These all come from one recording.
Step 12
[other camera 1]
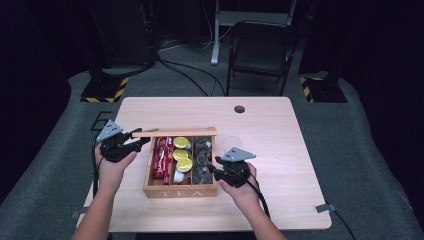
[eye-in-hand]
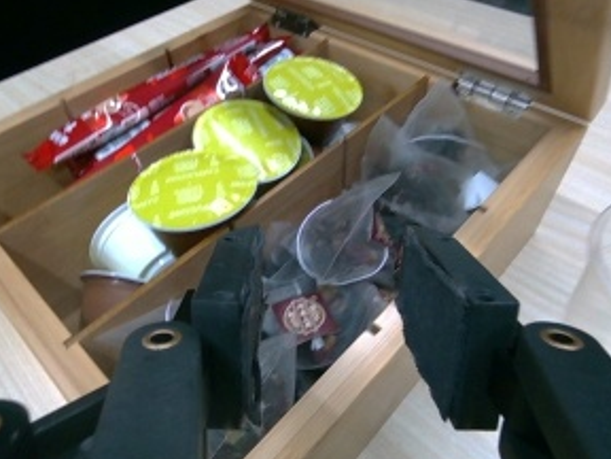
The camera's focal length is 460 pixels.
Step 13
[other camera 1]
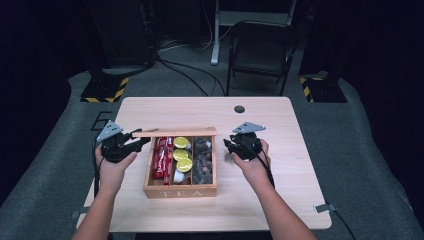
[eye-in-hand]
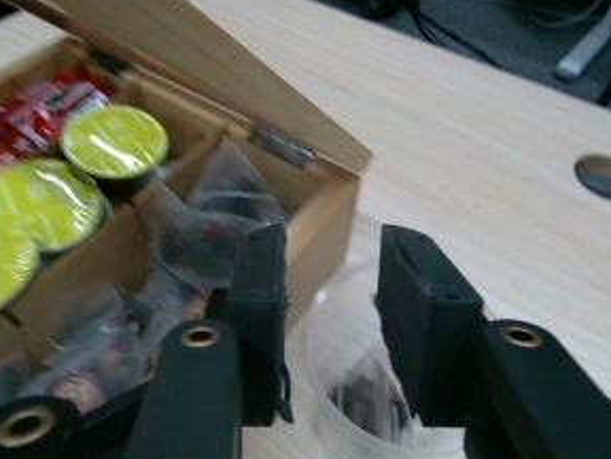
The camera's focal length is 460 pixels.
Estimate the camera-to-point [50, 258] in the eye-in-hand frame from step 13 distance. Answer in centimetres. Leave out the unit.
21.3
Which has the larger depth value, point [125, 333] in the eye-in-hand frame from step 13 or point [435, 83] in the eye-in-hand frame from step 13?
point [435, 83] in the eye-in-hand frame from step 13
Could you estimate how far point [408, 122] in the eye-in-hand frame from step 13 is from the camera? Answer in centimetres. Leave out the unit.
38.0
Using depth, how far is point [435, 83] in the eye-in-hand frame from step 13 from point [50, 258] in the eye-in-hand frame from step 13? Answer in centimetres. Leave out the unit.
34.2
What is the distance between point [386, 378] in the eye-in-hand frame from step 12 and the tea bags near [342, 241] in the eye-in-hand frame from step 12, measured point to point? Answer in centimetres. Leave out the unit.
5.2
